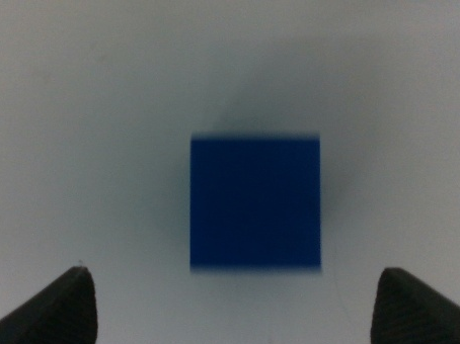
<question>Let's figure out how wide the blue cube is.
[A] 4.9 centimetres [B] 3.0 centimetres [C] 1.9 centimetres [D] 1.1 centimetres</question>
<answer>A</answer>
